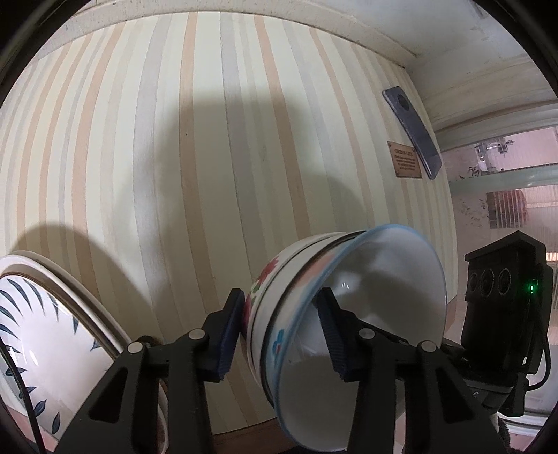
What depth does the camera see the spot at (344,320) at? -> 0.088 m
Where along the depth axis is the spot at (388,81), counting from the camera? -> 0.251 m
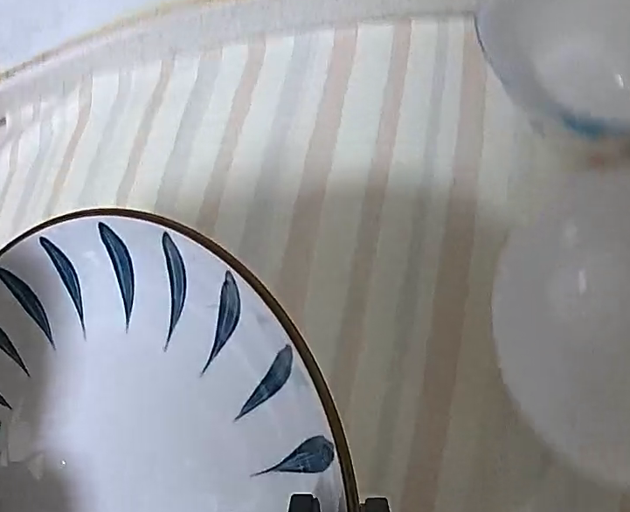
What depth does the camera see the spot at (87,308) at? -> 0.166 m
Where along the depth axis is the spot at (377,31), counting from the camera? -> 0.322 m
